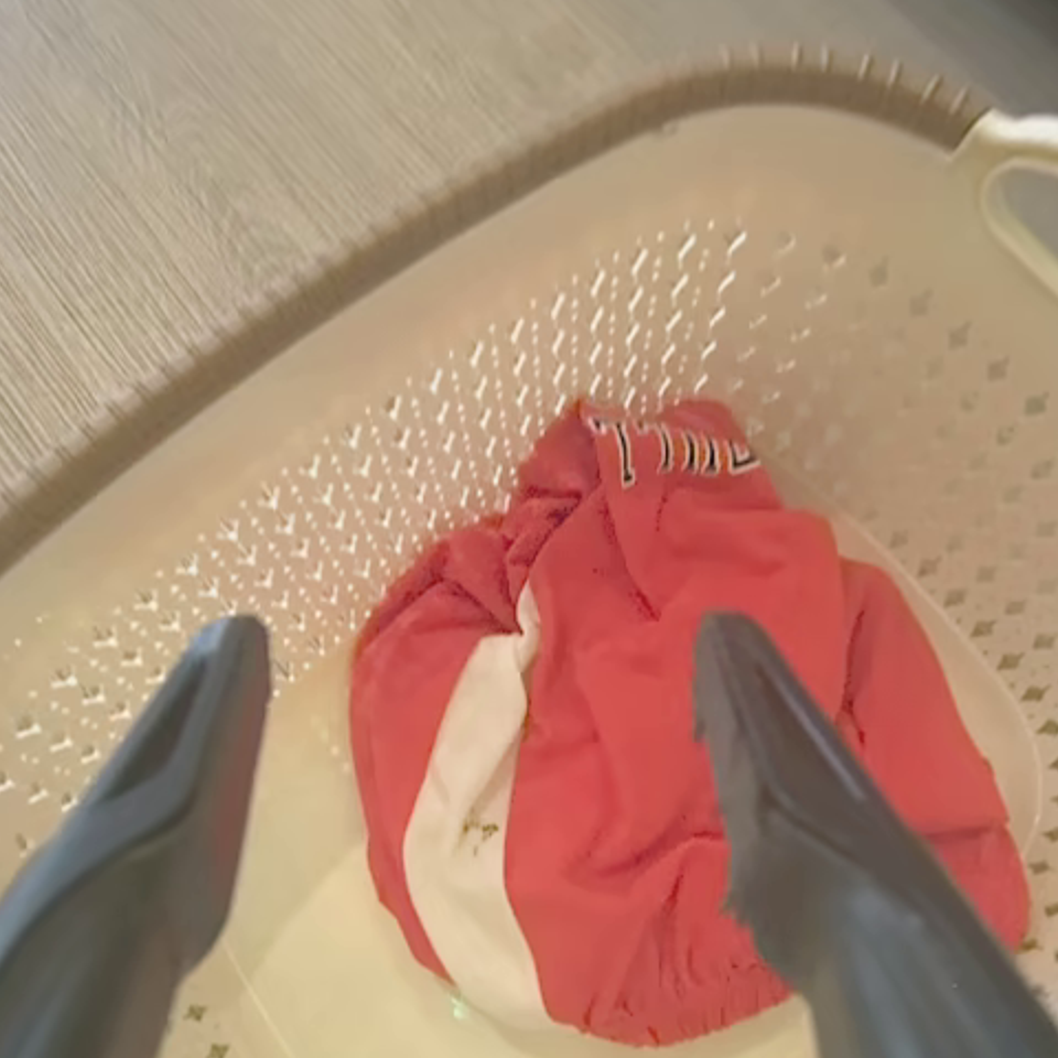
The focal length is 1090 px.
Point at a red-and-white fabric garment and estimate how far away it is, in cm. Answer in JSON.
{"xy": [545, 832], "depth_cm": 28.7}
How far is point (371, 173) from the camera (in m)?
0.421
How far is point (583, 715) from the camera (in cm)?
30.0
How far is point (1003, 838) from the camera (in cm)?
29.2
